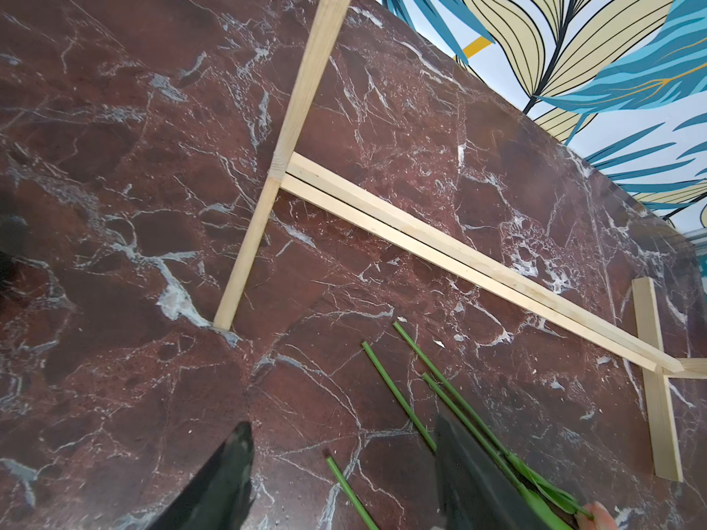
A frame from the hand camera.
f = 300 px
(1) Is the point at 582,338 or the point at 321,227 the nearer one?
Solution: point at 321,227
(2) Length of the straight line joining the point at 321,227 and the point at 412,393 (centimetres)?
Solution: 17.5
(3) the depth at the point at 175,345 (centimetres)?
Solution: 21.6
(4) Depth estimate for the point at 101,107, please. In centimetres, please.
Solution: 23.6
(5) Depth reading at the point at 412,393 (centimetres)?
Solution: 28.8
(6) Depth to the point at 148,397, please. In centimetres, please.
Solution: 20.2
(7) Guess how far the point at 297,303 is from the lens. In centimetres, please.
Solution: 26.3
(8) How far would I have to move to get from the point at 101,107 to the point at 148,397 in a straight line (centimetres)?
Solution: 21.8
